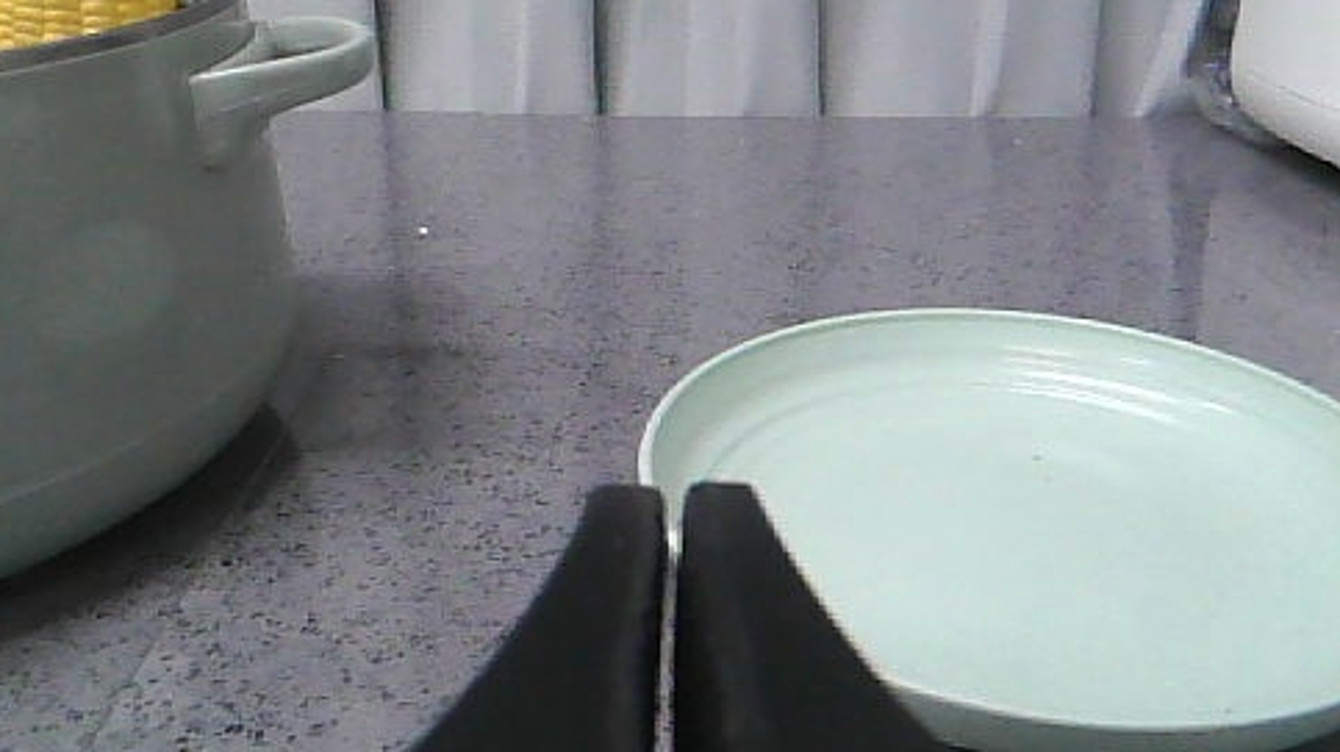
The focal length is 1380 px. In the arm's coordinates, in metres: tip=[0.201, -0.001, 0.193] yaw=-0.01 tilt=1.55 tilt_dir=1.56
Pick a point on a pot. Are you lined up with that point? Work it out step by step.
Pot: at (15, 342)
Where the gripper would land if it went straight down: below the image
Offset right in the image: about -0.144 m
Offset up in the image: about 0.177 m
Image right, in the arm's axes = (cos(yaw), sin(yaw)) = (cos(-0.01), sin(-0.01)) = (1.000, -0.010)
Image up, in the arm's axes = (-sin(yaw), cos(yaw)) = (0.010, 1.000)
Move = offset right * image right + offset up * image up = -0.144 * (1.000, -0.010) + 0.177 * (0.010, 1.000) = (-0.142, 0.178) m
Target = tip + move = (0.201, -0.001) + (-0.142, 0.178) = (0.059, 0.177) m
Length of the move = sqrt((-0.142)^2 + 0.178^2) = 0.228 m
Lined up (within 0.02 m)? 0.228 >= 0.02, so no
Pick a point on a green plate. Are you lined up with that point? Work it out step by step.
Green plate: at (1066, 520)
Where the gripper would land if it went straight down: below the image
Offset right in the image: about 0.105 m
Offset up in the image: about 0.209 m
Image right, in the arm's axes = (cos(yaw), sin(yaw)) = (cos(-0.01), sin(-0.01)) = (1.000, -0.010)
Image up, in the arm's axes = (-sin(yaw), cos(yaw)) = (0.010, 1.000)
Move = offset right * image right + offset up * image up = 0.105 * (1.000, -0.010) + 0.209 * (0.010, 1.000) = (0.107, 0.208) m
Target = tip + move = (0.201, -0.001) + (0.107, 0.208) = (0.308, 0.207) m
Length of the move = sqrt(0.107^2 + 0.208^2) = 0.234 m
Lined up (within 0.02 m)? 0.234 >= 0.02, so no
